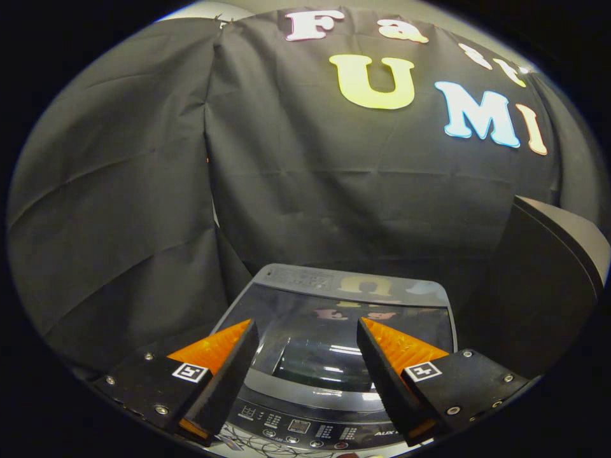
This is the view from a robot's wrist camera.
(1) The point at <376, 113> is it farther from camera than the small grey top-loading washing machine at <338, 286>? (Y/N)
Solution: Y
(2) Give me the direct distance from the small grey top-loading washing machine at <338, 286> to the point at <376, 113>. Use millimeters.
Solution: approximately 640 mm
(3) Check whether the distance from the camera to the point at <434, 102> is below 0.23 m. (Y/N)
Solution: N
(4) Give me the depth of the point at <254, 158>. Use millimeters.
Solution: approximately 630 mm
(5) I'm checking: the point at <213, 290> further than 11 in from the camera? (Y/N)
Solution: Y
